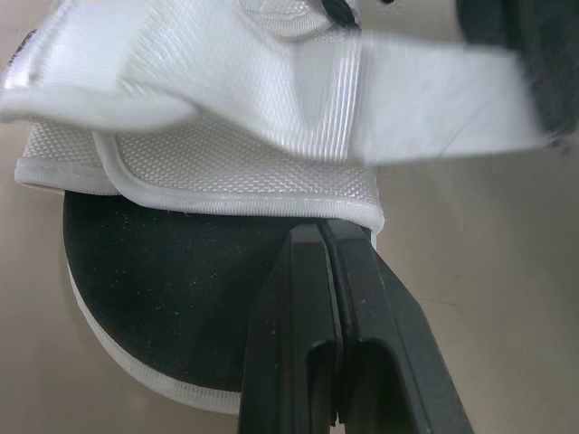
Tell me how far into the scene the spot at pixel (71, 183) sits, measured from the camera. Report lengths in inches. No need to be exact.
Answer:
4 in
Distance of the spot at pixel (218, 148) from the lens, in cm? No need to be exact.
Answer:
10 cm
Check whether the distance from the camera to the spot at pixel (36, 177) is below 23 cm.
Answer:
Yes
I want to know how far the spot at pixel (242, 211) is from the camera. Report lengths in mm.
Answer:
97 mm
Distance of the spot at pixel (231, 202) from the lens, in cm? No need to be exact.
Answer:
10 cm
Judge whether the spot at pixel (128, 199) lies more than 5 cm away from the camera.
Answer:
Yes
